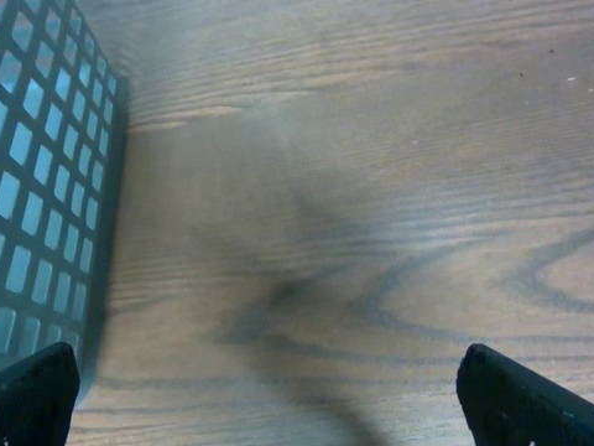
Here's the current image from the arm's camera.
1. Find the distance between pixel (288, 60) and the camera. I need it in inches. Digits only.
16.6
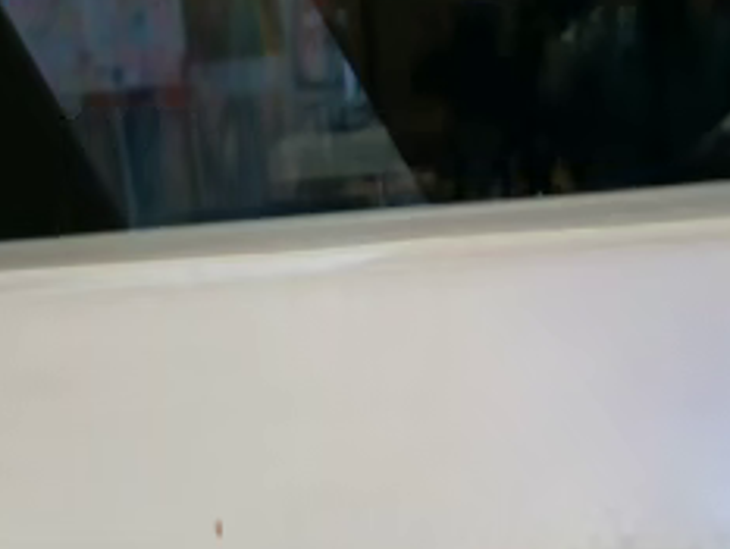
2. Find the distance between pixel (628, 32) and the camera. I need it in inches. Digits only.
25.3
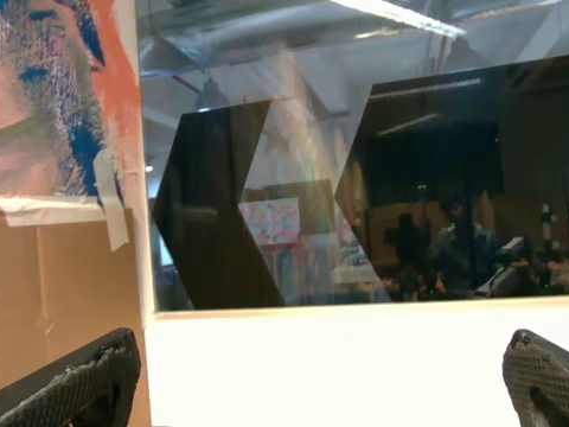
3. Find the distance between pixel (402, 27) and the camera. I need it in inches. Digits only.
27.7
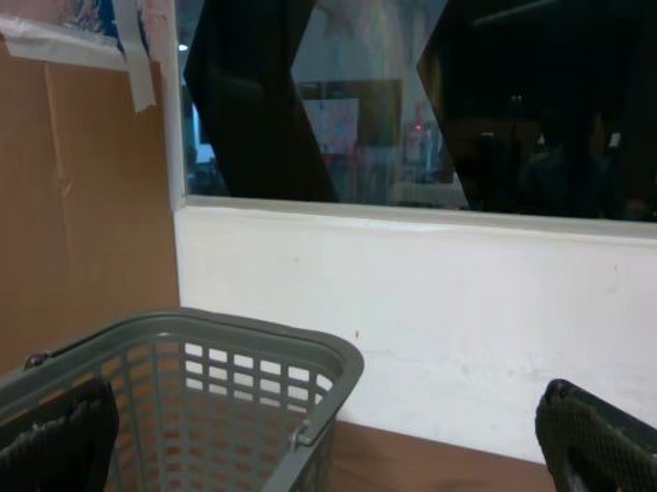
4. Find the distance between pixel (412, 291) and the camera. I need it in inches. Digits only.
27.0
